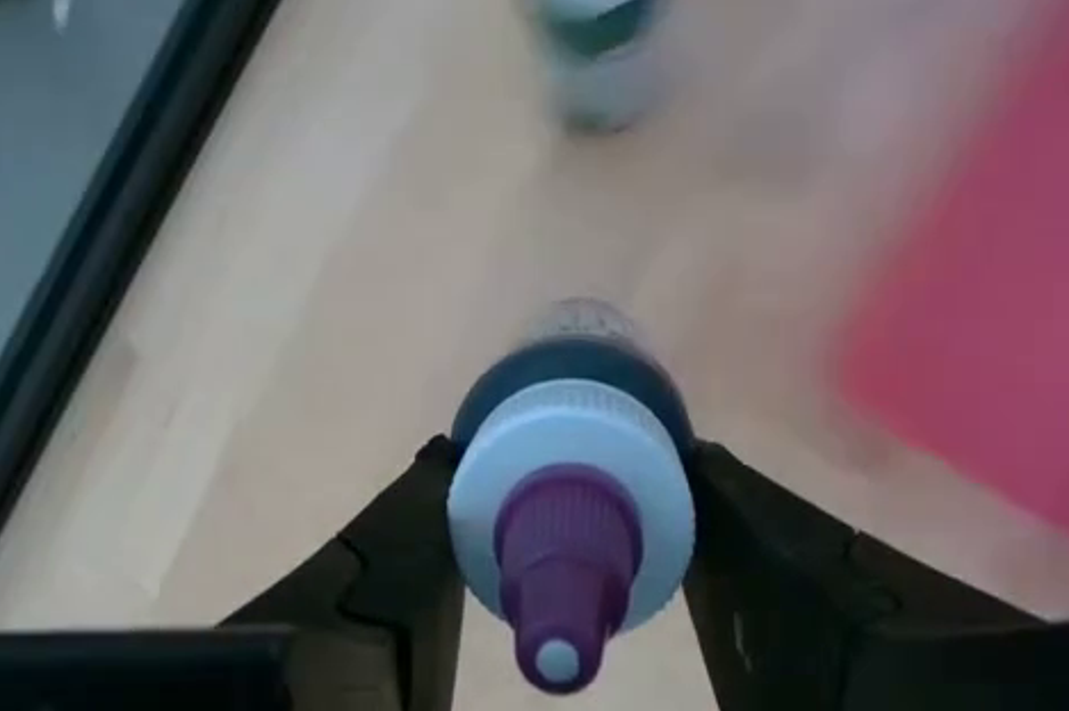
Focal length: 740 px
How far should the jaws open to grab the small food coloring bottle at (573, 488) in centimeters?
In reality, the small food coloring bottle at (573, 488) is 3.7 cm wide.

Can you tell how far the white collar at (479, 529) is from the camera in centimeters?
The white collar at (479, 529) sits 8.3 cm from the camera.

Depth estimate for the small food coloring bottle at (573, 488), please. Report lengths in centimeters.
Measured from the camera, the small food coloring bottle at (573, 488) is 7.8 cm away.

